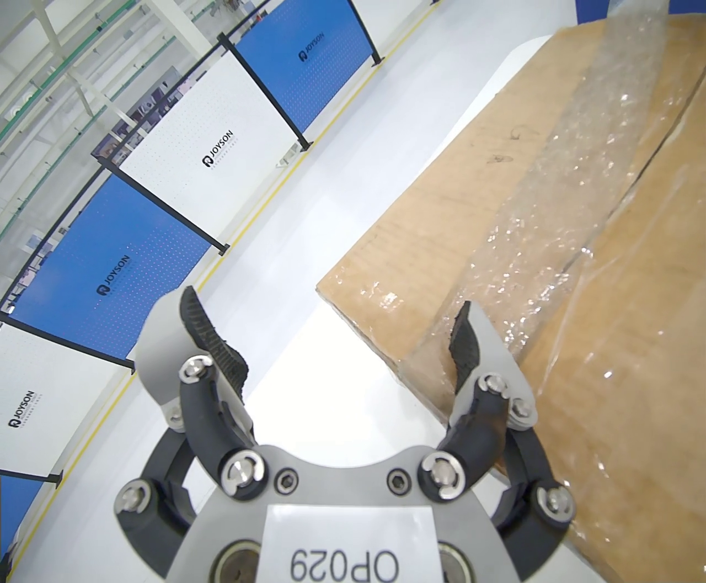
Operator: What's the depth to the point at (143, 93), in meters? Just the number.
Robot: 8.164
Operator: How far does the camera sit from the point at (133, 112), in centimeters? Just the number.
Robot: 816.9
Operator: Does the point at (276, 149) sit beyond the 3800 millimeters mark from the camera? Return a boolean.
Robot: false
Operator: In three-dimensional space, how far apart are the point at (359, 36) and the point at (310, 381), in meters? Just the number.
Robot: 3.797
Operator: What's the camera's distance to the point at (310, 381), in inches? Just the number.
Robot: 14.4
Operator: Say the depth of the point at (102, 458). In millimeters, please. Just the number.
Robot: 1881
